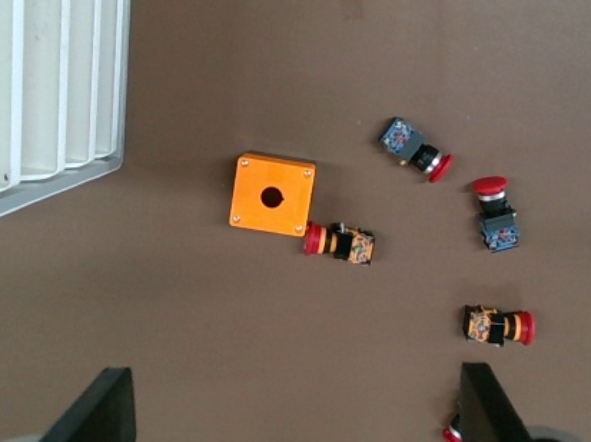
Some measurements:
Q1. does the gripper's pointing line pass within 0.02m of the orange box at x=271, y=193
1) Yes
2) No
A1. 2)

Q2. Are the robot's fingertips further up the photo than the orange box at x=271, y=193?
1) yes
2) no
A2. 2)

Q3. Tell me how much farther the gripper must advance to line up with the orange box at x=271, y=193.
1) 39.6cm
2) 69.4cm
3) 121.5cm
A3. 1)

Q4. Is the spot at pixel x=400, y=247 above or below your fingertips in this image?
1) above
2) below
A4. 1)

